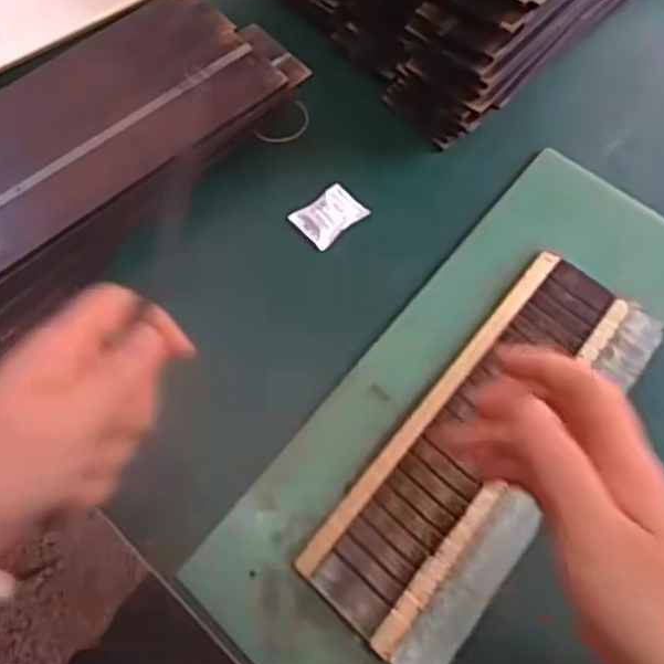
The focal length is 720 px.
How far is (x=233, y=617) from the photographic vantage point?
0.42m

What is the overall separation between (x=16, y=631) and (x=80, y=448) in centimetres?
91.3

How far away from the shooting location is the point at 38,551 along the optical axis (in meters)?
1.06

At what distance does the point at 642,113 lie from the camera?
22.85 inches

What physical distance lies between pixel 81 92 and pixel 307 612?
35.0 centimetres

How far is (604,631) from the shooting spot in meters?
0.32

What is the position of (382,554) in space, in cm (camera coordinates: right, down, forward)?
(2.2, 11.6, 44.5)

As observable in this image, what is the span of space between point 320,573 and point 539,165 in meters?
0.32

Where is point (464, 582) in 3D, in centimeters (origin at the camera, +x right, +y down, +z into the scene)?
(6.5, 12.8, 44.9)

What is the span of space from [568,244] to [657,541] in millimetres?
256

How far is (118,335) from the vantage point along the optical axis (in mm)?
306

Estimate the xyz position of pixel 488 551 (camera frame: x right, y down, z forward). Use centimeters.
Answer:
(8.0, 11.4, 45.6)

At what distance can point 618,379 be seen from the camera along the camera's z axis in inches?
19.91

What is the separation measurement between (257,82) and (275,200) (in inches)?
3.42

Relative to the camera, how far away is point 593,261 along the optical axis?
1.747 ft

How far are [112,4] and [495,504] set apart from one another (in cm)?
46.8

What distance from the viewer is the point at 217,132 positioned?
0.48 metres

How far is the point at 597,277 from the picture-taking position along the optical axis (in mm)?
533
